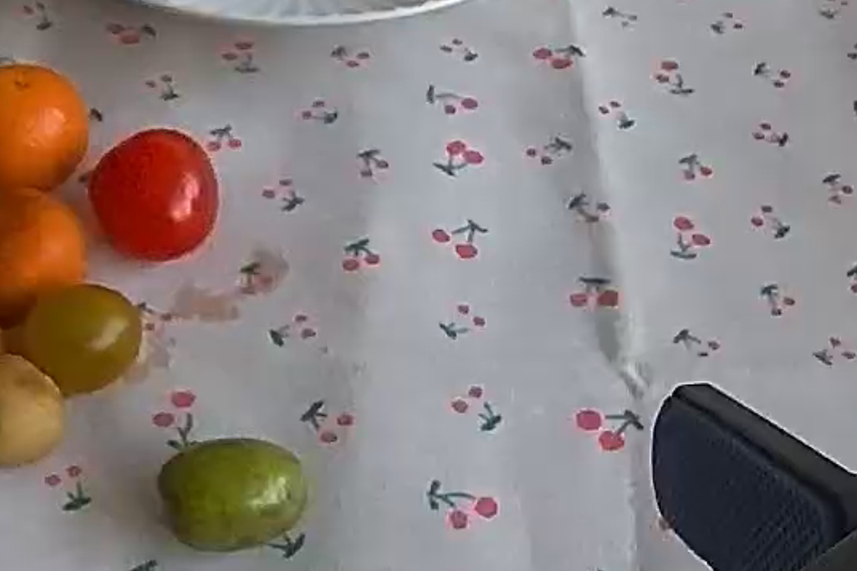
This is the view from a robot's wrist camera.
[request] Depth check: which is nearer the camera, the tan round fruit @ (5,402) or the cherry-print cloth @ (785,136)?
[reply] The tan round fruit
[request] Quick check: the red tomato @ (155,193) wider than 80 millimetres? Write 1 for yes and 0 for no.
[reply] 0
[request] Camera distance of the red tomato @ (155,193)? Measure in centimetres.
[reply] 34.1 centimetres
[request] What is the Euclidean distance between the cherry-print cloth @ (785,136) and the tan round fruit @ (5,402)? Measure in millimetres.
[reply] 270 millimetres
